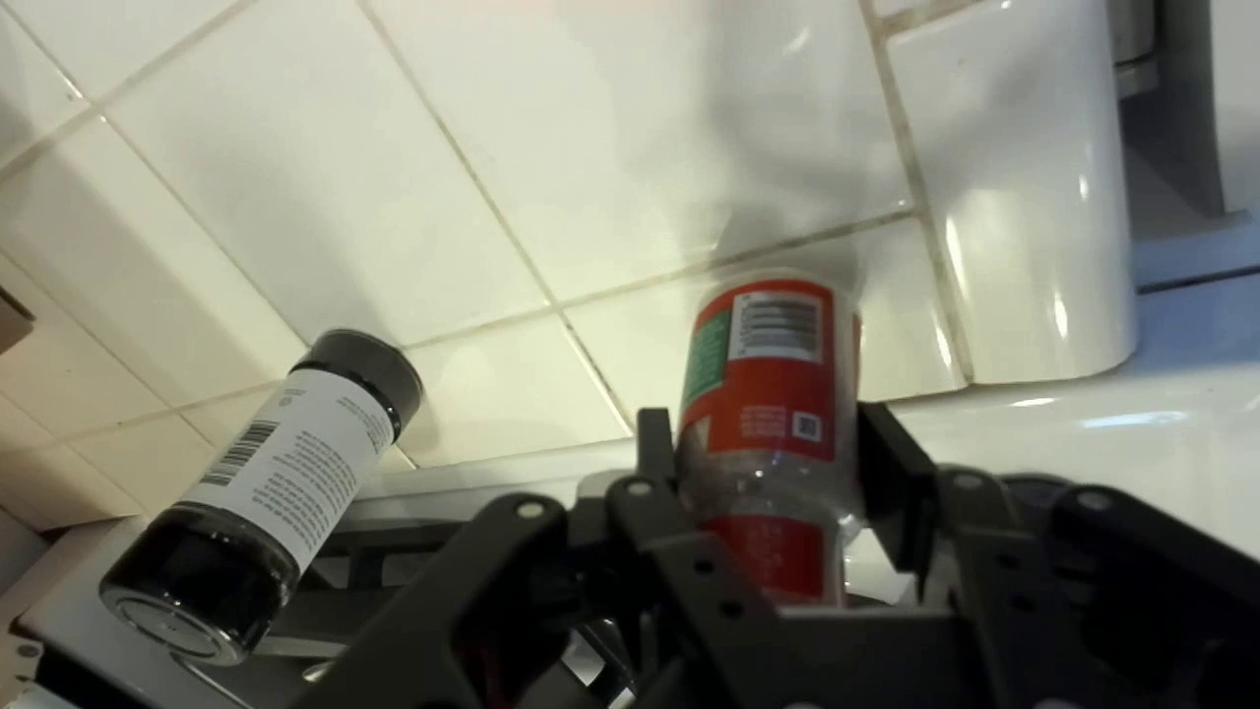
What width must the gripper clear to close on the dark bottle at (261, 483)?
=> 41 mm or so.
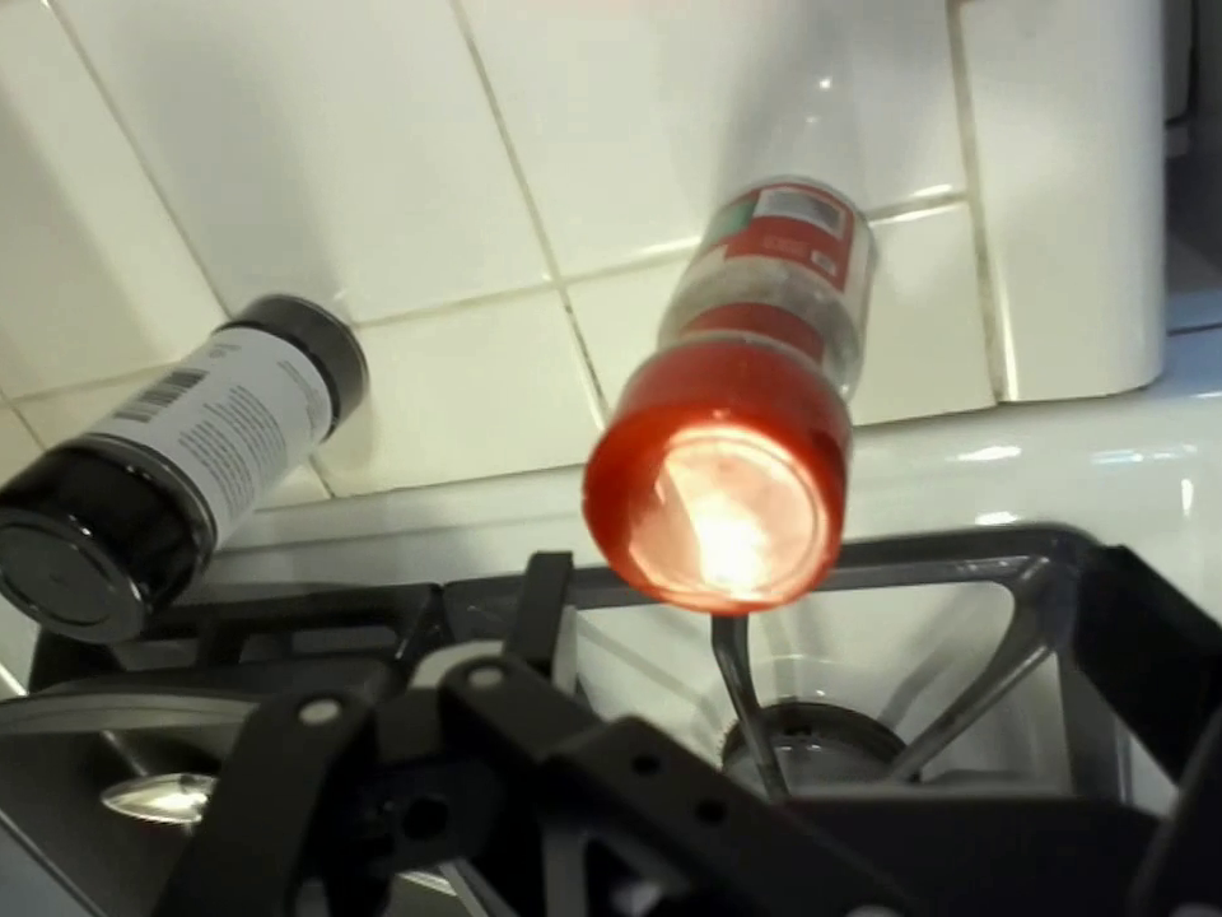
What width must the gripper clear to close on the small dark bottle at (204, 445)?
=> 42 mm or so.
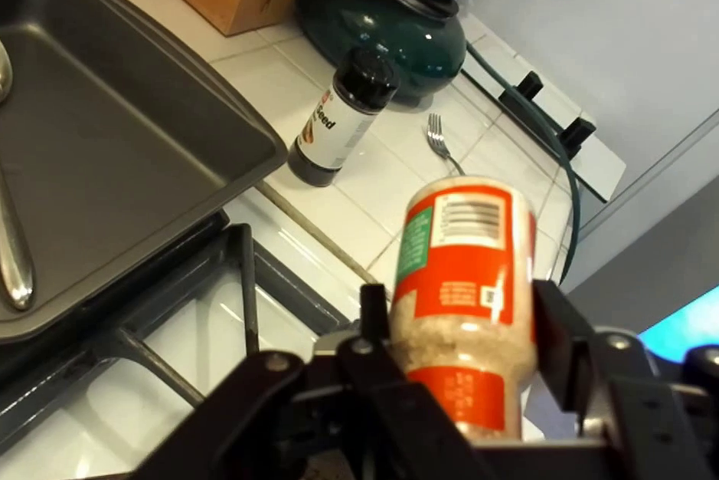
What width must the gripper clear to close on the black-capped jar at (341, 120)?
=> 41 mm or so.
